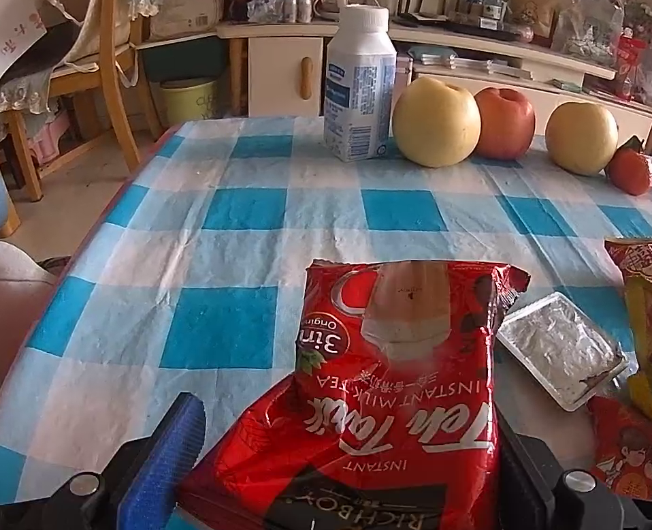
### How much further away from here is the surface at [639, 175] than the surface at [12, 270]?
A: 17.9 inches B: 37.3 inches C: 8.5 inches D: 4.1 inches
D: 4.1 inches

### What is the depth value of the surface at [648, 396]?
A: 3.7 inches B: 13.8 inches C: 5.7 inches D: 8.9 inches
C: 5.7 inches

### Tell me if the surface at [139, 245] is nearer to the camera than 7 inches.
A: Yes B: No
B: No

### How much distance separates the camera from the surface at [496, 223]?
A: 18.6 inches B: 11.5 inches C: 30.3 inches
B: 11.5 inches

### Give the depth of the surface at [363, 46] relative to the camera.
A: 22.9 inches B: 11.7 inches C: 45.1 inches
B: 11.7 inches

### Distance of the surface at [555, 186] from the lens?
A: 13.6 inches B: 6.4 inches
A: 13.6 inches

